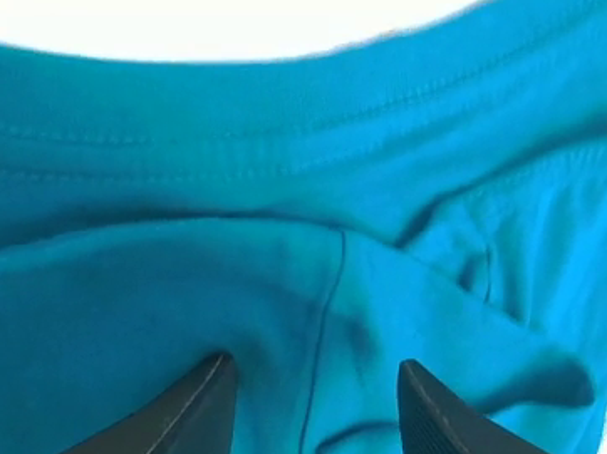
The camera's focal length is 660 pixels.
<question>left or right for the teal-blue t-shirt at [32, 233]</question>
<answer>Left.</answer>
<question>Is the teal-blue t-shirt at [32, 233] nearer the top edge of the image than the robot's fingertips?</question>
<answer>Yes.</answer>
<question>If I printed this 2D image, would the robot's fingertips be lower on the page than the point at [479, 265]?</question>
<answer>Yes.</answer>
